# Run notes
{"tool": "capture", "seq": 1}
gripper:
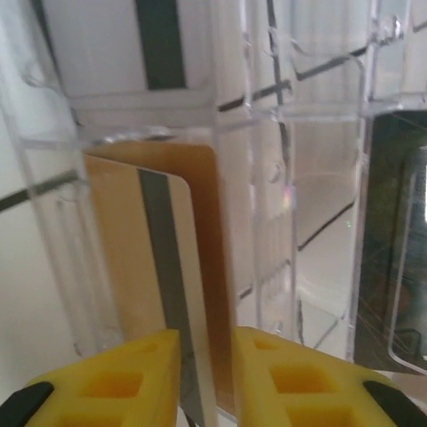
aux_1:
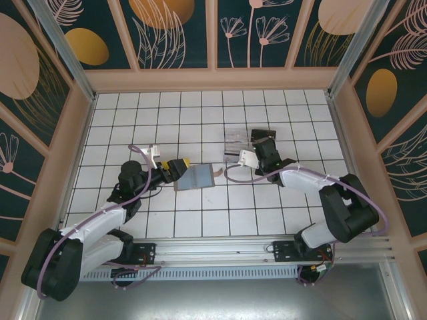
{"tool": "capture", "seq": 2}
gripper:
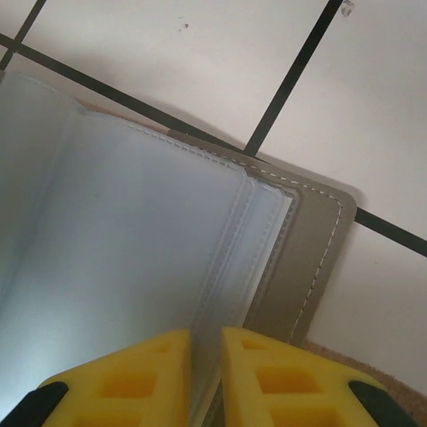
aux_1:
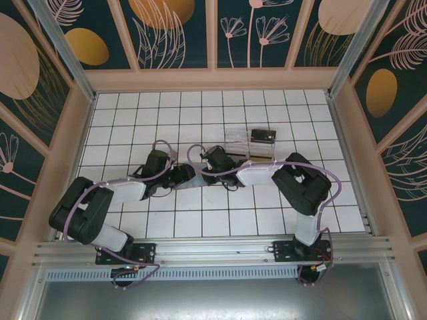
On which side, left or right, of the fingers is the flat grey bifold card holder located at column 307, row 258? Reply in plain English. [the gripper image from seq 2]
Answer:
Aligning the TCP with the flat grey bifold card holder located at column 307, row 258 requires a shift to the right.
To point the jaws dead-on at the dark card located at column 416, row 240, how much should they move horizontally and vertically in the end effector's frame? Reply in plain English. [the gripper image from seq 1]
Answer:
To aim the arm at the dark card located at column 416, row 240, jog it 0.061 m to the right and 0.021 m up.
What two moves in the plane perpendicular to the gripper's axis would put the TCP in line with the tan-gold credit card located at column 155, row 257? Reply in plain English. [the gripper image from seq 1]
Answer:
You point straight at the tan-gold credit card located at column 155, row 257 after moving 0.015 m to the left and 0.017 m up.
